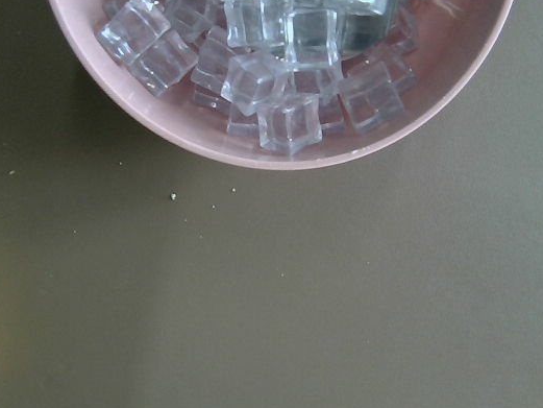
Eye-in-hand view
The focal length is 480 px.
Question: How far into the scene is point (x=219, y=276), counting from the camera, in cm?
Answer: 30.3

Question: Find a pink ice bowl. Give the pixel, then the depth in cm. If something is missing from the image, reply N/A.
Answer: (x=279, y=149), 21.9 cm

